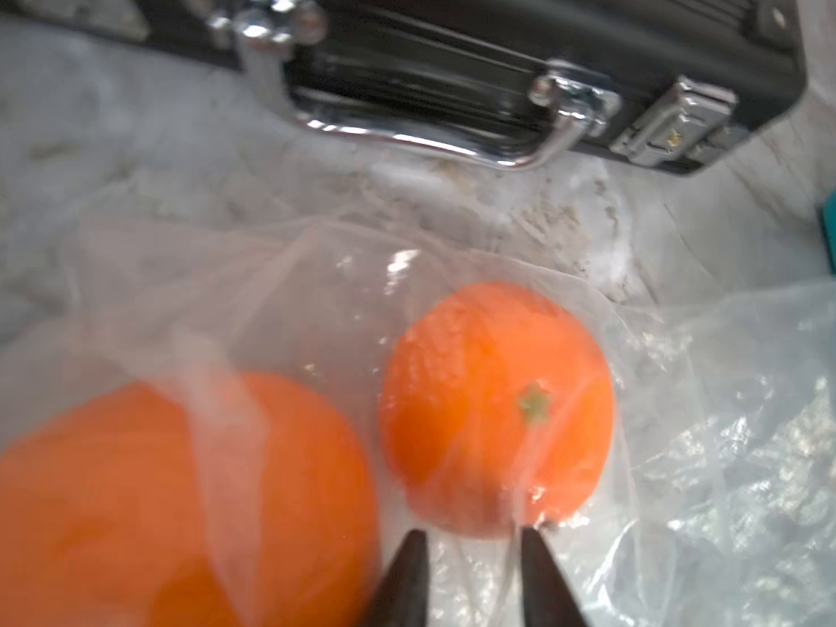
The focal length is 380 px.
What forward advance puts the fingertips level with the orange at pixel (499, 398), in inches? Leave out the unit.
0.9
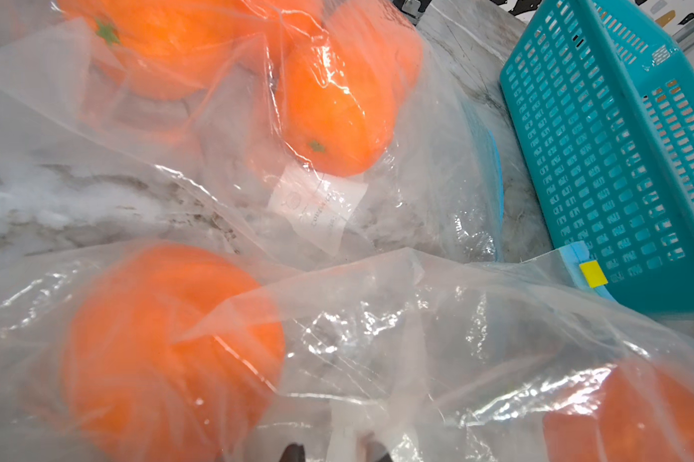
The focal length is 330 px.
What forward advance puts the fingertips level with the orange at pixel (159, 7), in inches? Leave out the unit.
3.6
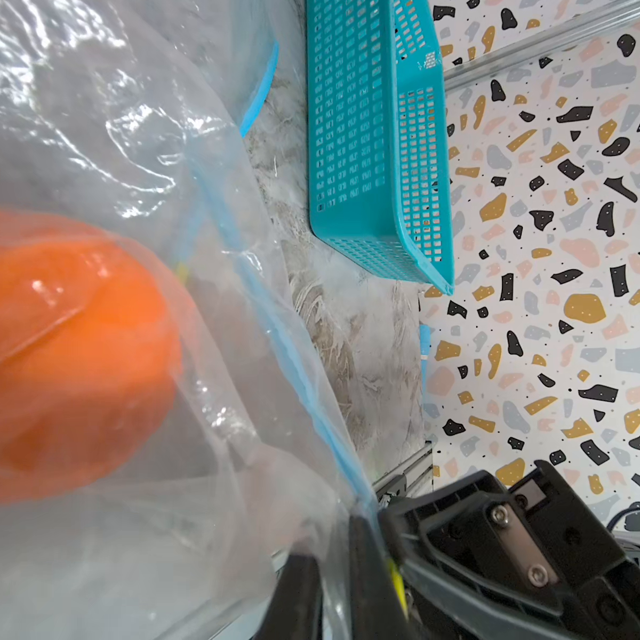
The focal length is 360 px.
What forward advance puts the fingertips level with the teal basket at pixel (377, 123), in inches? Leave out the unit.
11.4
